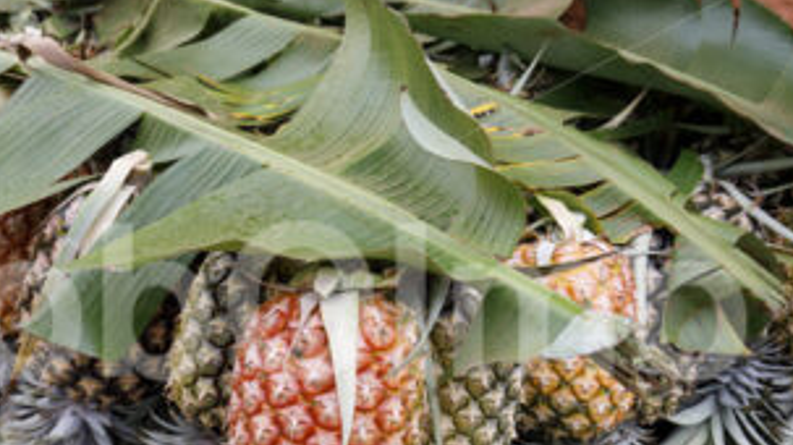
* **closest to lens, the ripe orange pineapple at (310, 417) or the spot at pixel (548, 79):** The ripe orange pineapple at (310, 417)
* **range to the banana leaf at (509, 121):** 1.086 meters
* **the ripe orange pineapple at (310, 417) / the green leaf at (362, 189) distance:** 0.171 meters
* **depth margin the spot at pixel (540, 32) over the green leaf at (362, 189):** 0.342 meters
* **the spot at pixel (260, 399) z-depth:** 0.797 meters
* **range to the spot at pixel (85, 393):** 0.984 meters
